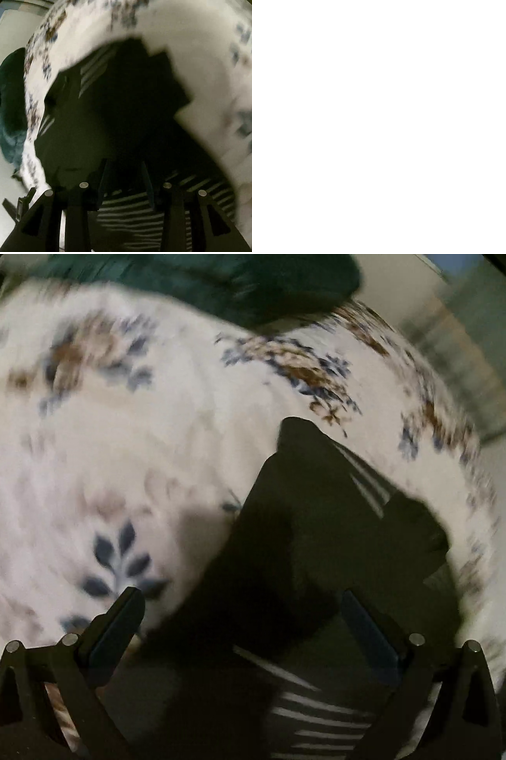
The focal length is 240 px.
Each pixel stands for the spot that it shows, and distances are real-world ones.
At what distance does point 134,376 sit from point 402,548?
1.267 feet

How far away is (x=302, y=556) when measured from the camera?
21.0cm

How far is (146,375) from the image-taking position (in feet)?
0.711

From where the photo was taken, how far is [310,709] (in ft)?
0.545

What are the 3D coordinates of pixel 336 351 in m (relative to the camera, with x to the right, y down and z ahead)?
(0.166, -0.306, 0.376)

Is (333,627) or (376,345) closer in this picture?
(333,627)

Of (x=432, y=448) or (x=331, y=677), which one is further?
(x=432, y=448)

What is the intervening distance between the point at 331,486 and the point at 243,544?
119 millimetres

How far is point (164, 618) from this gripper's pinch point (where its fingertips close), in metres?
0.078

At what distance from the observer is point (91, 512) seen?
0.157 meters

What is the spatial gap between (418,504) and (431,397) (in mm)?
459

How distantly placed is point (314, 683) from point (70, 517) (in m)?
0.263

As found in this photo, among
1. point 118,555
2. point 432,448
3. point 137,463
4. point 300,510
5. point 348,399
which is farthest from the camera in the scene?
point 432,448

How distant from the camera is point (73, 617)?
127 millimetres

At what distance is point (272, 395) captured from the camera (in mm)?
269

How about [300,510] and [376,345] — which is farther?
[376,345]

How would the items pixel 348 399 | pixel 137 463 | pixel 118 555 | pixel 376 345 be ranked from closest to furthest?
1. pixel 118 555
2. pixel 137 463
3. pixel 348 399
4. pixel 376 345

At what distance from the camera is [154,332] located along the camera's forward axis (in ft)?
0.805

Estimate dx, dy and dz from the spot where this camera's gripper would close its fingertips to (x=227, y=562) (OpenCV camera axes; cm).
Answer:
(-1.4, 0.5, 5.7)

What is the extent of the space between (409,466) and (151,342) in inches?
17.23

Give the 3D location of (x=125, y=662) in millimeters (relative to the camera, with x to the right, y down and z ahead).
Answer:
(-96, 117, 132)

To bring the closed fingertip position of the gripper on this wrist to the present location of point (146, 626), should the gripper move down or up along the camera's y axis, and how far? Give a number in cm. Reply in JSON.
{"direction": "down", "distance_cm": 4.9}

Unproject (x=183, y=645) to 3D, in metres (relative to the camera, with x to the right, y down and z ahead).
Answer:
(-0.052, 0.104, 0.153)

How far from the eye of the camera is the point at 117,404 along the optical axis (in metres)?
0.193

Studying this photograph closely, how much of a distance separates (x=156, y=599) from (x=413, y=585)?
0.309m

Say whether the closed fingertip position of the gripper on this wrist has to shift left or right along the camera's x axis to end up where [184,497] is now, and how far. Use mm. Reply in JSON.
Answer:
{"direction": "left", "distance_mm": 50}

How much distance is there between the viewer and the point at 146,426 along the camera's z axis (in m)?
0.197
